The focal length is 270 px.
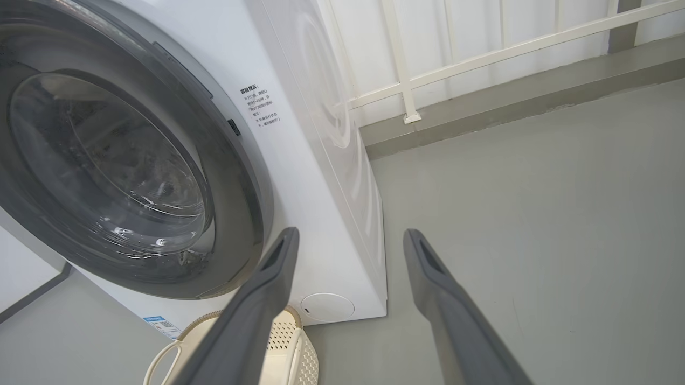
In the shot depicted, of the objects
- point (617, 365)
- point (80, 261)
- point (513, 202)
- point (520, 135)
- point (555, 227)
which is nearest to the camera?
point (617, 365)

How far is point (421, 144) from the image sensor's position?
41.20 inches

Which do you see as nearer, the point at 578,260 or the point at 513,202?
the point at 578,260

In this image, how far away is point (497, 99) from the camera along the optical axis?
3.254ft

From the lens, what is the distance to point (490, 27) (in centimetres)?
90.1

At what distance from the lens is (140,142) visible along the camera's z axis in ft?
1.187

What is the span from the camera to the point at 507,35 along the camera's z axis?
0.911m

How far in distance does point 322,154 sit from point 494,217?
1.632 ft

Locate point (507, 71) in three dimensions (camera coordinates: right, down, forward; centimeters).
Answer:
(65.6, -48.2, 102.8)

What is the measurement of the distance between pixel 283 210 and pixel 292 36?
9.32 inches

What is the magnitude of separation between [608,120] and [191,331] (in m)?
1.262

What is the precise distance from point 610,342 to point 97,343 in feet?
4.152

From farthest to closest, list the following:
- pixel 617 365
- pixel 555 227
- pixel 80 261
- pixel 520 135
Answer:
pixel 520 135
pixel 555 227
pixel 80 261
pixel 617 365

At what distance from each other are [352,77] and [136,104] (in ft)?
2.767

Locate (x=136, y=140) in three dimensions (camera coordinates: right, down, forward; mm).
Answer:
(-286, -73, 361)

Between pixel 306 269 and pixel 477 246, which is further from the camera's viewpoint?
pixel 477 246

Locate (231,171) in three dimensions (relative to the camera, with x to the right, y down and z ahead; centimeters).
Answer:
(-12.5, -2.4, 29.7)

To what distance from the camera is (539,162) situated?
2.430 feet

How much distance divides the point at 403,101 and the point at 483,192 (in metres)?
0.528

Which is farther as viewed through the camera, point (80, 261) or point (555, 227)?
point (555, 227)

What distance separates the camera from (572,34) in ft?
2.899

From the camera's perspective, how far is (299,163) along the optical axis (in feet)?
1.104

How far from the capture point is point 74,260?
0.439m
